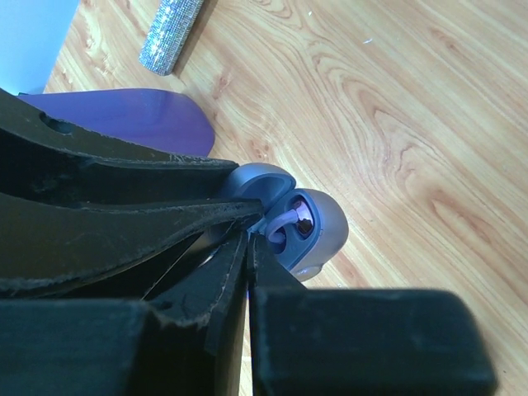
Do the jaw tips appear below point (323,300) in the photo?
No.
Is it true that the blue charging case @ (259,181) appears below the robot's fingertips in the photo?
No.
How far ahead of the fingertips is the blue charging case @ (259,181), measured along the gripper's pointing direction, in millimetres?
About 11 millimetres.
